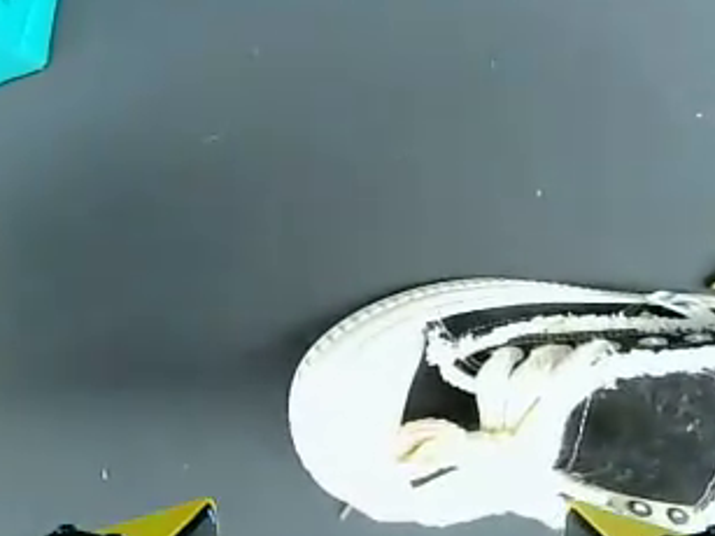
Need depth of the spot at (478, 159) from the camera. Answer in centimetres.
About 23.0 cm
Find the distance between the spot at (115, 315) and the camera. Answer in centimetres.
About 22.7 cm
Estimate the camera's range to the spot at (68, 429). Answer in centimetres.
About 22.8 cm
